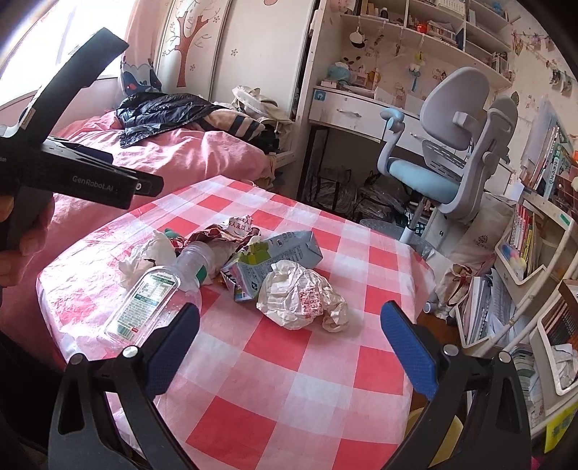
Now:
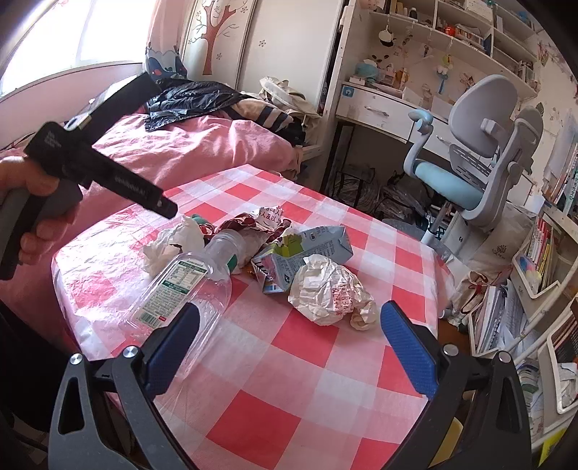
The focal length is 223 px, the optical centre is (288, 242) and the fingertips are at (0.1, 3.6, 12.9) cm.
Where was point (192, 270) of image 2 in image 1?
[161, 283]
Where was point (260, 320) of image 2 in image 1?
[231, 328]
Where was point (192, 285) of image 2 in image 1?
[161, 297]
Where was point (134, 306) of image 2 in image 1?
[111, 320]
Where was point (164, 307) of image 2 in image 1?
[136, 319]
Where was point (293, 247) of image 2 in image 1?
[259, 255]
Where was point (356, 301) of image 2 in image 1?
[326, 303]
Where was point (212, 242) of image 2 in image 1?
[182, 255]
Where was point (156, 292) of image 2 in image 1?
[129, 305]
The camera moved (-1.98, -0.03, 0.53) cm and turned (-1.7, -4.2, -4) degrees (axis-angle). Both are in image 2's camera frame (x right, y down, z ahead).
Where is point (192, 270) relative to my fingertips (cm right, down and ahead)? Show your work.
Match in image 1: (161, 283)
Lens distortion: too large to triangulate
Depth ≈ 17.2 cm
Right of the camera ≈ -8.0 cm
Down from the camera ≈ 2.3 cm
From the fingertips = (right, down, depth) − fingertips = (-8.0, 2.3, 17.2) − (0.1, 3.6, 12.9) = (-8.1, -1.3, 4.3) cm
Between the fingers? no
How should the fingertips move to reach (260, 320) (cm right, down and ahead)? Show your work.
Match in image 1: (231, 328)
Lens distortion: too large to triangulate
Depth ≈ 21.4 cm
Right of the camera ≈ -2.9 cm
Down from the camera ≈ 7.8 cm
From the fingertips = (right, down, depth) − fingertips = (-2.9, 7.8, 21.4) − (0.1, 3.6, 12.9) = (-3.0, 4.2, 8.5) cm
Between the fingers? no
